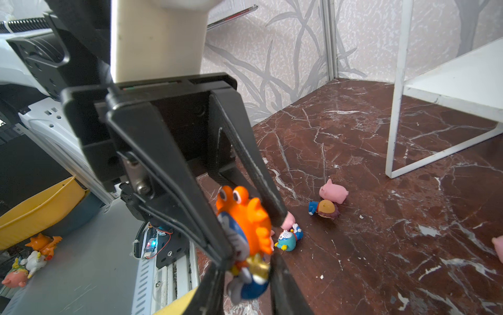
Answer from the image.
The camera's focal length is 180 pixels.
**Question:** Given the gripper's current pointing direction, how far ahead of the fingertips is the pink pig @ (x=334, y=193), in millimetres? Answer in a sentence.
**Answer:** Moving straight along its axis, the tool tip reaches the level of the pink pig @ (x=334, y=193) after 196 mm.

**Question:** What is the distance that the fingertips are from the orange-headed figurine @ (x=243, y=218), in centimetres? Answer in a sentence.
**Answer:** The gap between the jaw tips and the orange-headed figurine @ (x=243, y=218) is about 2.9 cm.

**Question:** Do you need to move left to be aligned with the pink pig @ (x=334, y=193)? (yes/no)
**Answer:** No

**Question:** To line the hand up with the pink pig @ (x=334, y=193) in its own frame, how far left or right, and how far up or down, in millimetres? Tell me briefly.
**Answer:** Shift 164 mm right and 108 mm down.

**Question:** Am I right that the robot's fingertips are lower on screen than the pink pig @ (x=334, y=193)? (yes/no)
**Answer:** Yes.

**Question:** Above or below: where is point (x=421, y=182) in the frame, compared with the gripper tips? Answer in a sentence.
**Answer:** Point (x=421, y=182) appears above the gripper tips in the frame.

